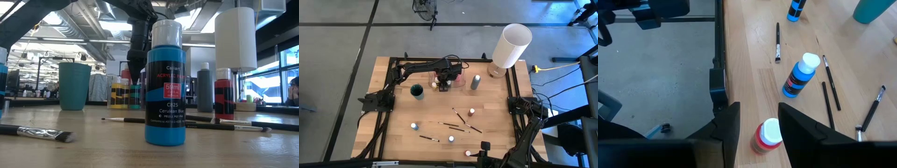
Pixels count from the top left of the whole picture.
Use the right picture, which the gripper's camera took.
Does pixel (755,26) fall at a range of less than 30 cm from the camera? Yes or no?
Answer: No
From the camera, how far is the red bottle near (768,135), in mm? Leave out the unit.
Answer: 161
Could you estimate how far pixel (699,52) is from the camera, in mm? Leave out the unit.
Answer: 1430
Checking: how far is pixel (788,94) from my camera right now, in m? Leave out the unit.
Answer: 0.291
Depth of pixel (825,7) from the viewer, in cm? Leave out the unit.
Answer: 47.6
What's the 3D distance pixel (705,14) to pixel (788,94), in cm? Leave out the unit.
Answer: 173.1
